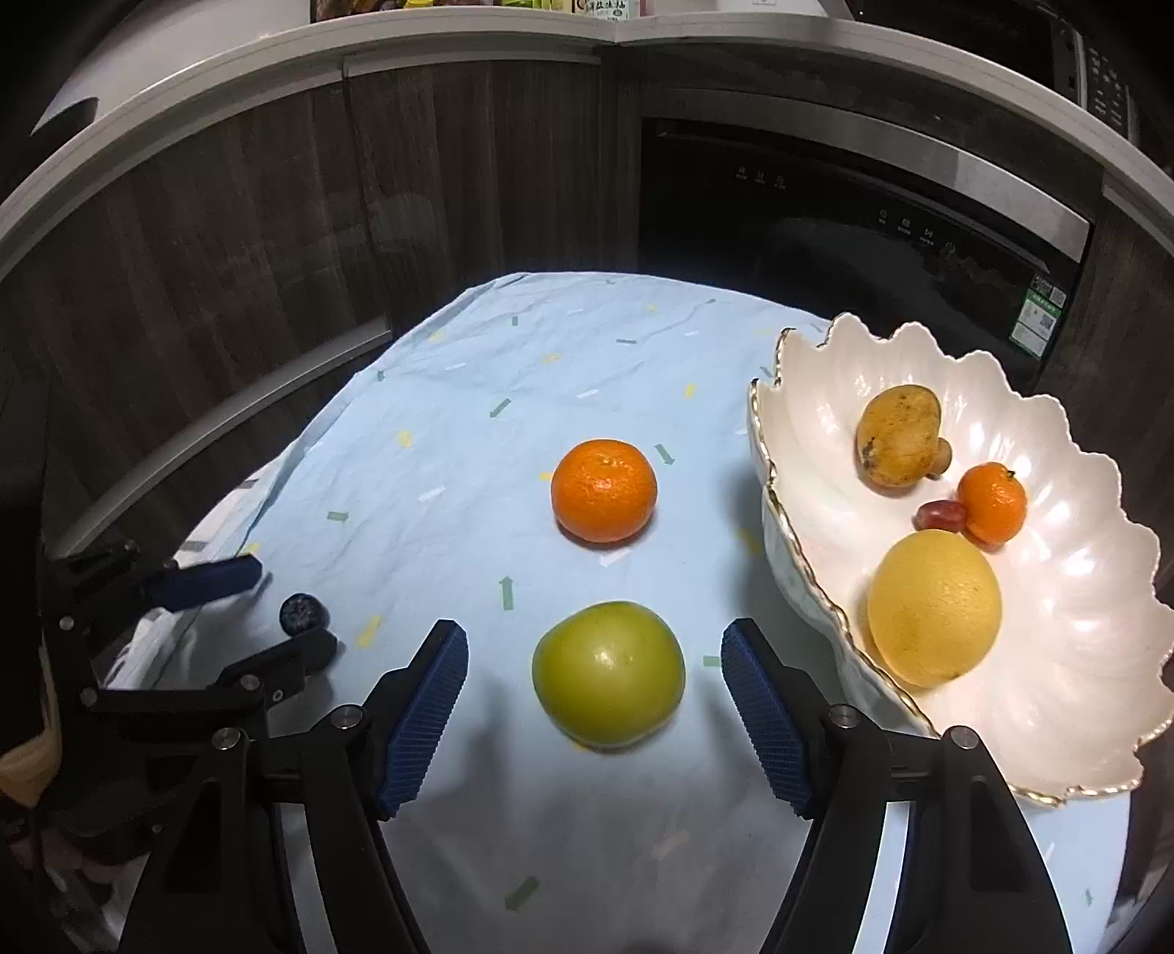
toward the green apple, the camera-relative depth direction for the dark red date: closer
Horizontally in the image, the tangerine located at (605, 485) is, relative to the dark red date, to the left.
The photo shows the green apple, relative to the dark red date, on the left.
